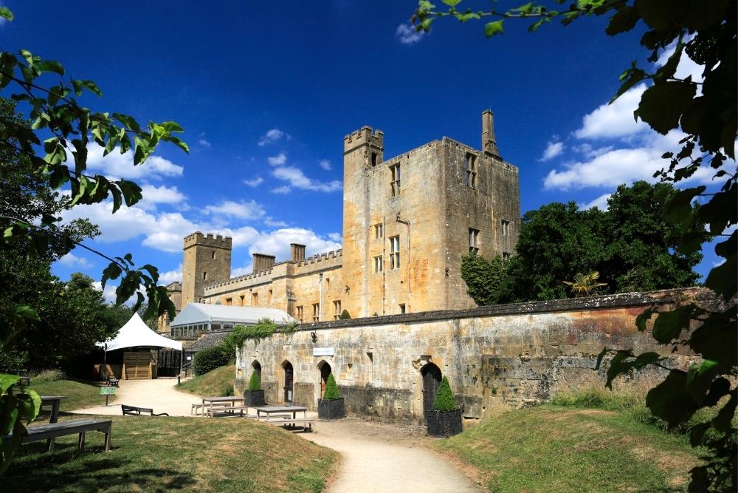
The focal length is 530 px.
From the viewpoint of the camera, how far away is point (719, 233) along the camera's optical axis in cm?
163

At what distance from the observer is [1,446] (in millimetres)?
2201

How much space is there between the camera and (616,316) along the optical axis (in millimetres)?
12547

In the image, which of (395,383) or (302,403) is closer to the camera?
(395,383)

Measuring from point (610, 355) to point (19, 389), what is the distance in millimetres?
11990

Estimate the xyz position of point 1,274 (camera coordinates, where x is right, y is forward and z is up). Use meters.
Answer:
(-5.97, 8.55, -0.46)

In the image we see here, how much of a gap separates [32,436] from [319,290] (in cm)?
3429

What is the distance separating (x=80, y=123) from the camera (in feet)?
11.1

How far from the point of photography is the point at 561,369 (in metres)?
13.2

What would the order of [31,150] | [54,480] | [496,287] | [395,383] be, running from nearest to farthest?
[31,150] < [54,480] < [395,383] < [496,287]

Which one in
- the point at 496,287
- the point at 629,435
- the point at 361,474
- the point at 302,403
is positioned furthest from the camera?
the point at 496,287

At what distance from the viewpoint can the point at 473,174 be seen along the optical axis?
29969 millimetres

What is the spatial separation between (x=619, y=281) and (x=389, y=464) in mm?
15629

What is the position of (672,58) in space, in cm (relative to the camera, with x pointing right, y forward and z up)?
(95, 164, 59)

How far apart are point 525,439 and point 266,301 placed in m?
39.8

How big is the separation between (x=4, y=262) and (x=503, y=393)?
12.3 metres

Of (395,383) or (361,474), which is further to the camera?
(395,383)

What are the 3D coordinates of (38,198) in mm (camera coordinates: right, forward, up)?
(-10155, 16125, 1472)

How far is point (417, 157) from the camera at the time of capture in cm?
2942

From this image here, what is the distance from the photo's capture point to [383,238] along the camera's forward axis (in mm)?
30625

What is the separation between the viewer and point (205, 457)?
9344 mm

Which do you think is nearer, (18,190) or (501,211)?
(18,190)

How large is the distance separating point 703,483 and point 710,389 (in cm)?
47
